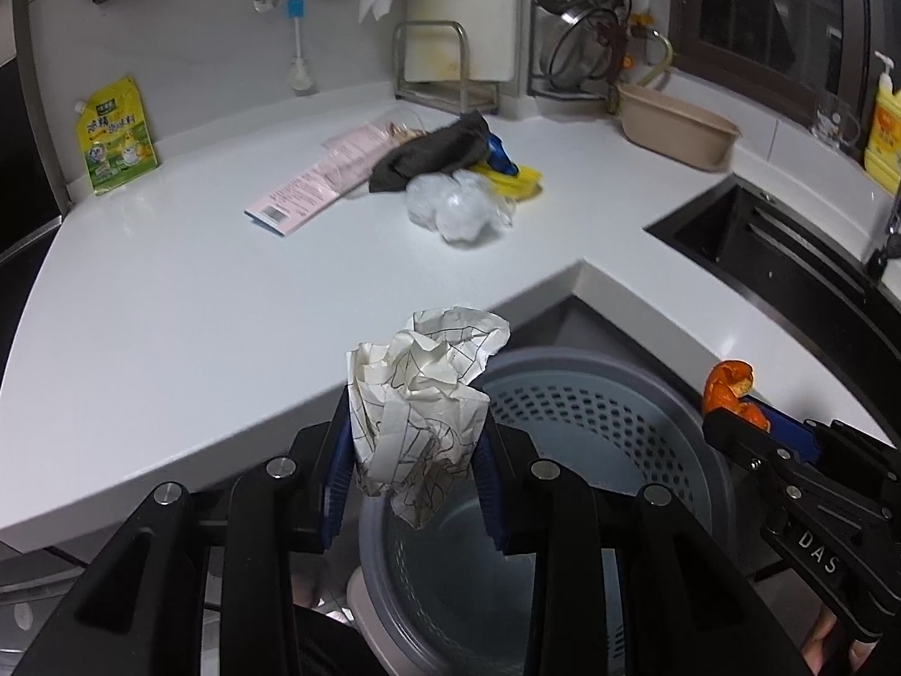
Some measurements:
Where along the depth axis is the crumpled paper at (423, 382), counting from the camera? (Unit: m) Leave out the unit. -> 0.10
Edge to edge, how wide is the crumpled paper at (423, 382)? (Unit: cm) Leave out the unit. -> 4
